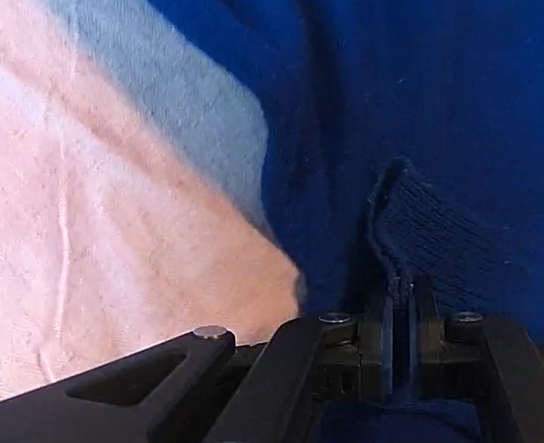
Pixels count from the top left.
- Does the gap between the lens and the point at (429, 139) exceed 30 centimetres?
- no
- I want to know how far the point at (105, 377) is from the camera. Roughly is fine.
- 9 centimetres
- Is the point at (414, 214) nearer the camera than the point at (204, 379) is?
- no
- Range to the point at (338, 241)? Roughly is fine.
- 16 centimetres
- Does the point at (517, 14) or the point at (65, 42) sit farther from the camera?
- the point at (517, 14)
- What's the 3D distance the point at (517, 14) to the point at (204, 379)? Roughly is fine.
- 20 centimetres
